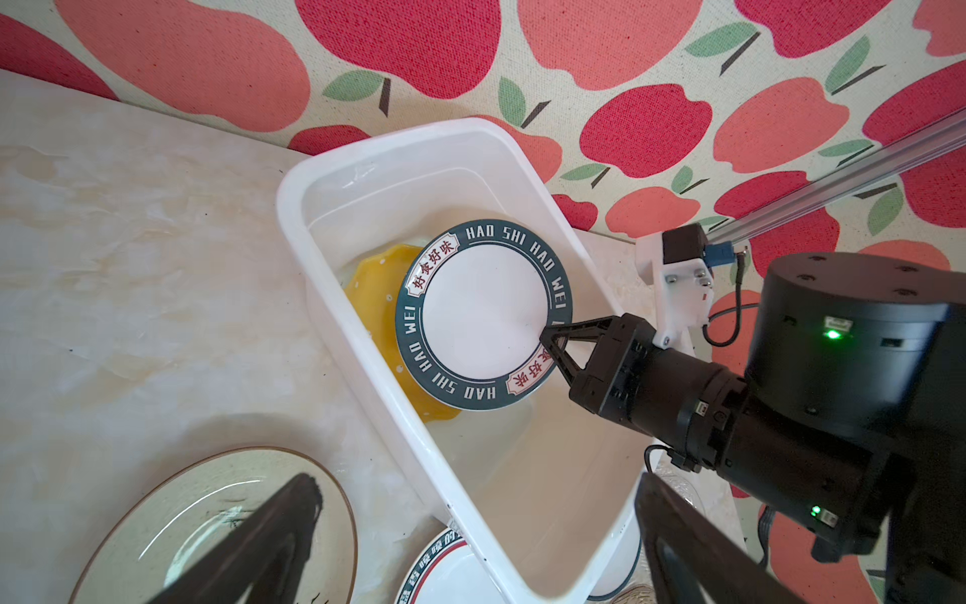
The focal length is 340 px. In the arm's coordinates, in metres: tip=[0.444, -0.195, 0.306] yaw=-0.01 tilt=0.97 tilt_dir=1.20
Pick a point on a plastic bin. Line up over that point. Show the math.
Plastic bin: at (292, 209)
Where the gripper would land: (336, 467)
Offset right in the image ≈ -0.068 m
Offset up in the image ≈ 0.140 m
Image right, in the arm's axes = (cos(yaw), sin(yaw)) = (cos(-0.01), sin(-0.01)) = (1.000, -0.010)
Image up, in the arm's axes = (-sin(yaw), cos(yaw)) = (0.010, 1.000)
Move = offset right × image right + offset up × image up = -0.068 × (1.000, -0.010) + 0.140 × (0.010, 1.000) = (-0.067, 0.141) m
Goal = tip + move = (0.444, -0.195) + (-0.067, 0.141) = (0.377, -0.054) m
Length of the move = √((-0.067)² + 0.141²) = 0.156 m
Lined up to begin with (within 0.02 m)? 0.156 ≥ 0.02, so no
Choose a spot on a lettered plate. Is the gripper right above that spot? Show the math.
Lettered plate: at (481, 318)
Where the gripper would land: (336, 467)
Offset right in the image ≈ 0.094 m
Offset up in the image ≈ 0.117 m
Image right, in the arm's axes = (cos(yaw), sin(yaw)) = (cos(-0.01), sin(-0.01)) = (1.000, -0.010)
Image up, in the arm's axes = (-sin(yaw), cos(yaw)) = (0.010, 1.000)
Move = offset right × image right + offset up × image up = 0.094 × (1.000, -0.010) + 0.117 × (0.010, 1.000) = (0.095, 0.116) m
Goal = tip + move = (0.444, -0.195) + (0.095, 0.116) = (0.539, -0.079) m
Length of the move = √(0.095² + 0.116²) = 0.150 m
Lined up (within 0.02 m)? 0.150 ≥ 0.02, so no
